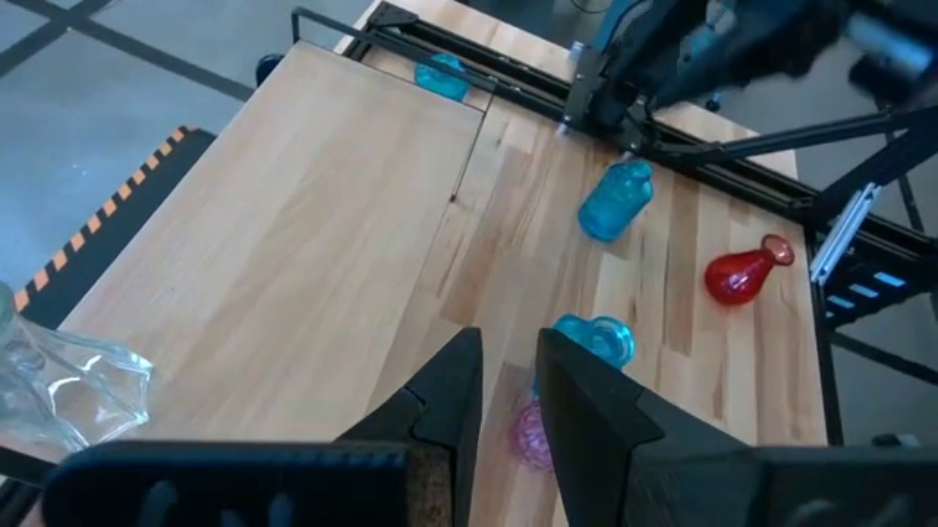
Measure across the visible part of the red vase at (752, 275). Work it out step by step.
Actual size: about 5.3 cm
Edges: (742, 253), (759, 290)
Size in the image = sqrt((759 - 742)^2 + (290 - 253)^2) = 41 px
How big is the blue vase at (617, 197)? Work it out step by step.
Actual size: about 11.6 cm
Edges: (587, 233), (647, 163)
Size in the image = sqrt((647 - 587)^2 + (233 - 163)^2) = 92 px
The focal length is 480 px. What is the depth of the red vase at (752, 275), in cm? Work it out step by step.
Distance from the camera = focal length * actual size / size in the image = 480 * 5.3 / 41 = 62.0 cm
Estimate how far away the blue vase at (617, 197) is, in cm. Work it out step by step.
Distance from the camera = focal length * actual size / size in the image = 480 * 11.6 / 92 = 60.5 cm
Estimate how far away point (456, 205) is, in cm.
60.1
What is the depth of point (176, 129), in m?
1.562
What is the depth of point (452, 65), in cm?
60.5
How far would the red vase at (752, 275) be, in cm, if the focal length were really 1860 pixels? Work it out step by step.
Distance from the camera = focal length * actual size / size in the image = 1860 * 5.3 / 41 = 240.4 cm
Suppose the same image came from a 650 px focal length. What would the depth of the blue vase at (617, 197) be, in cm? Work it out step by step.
Distance from the camera = focal length * actual size / size in the image = 650 * 11.6 / 92 = 82.0 cm
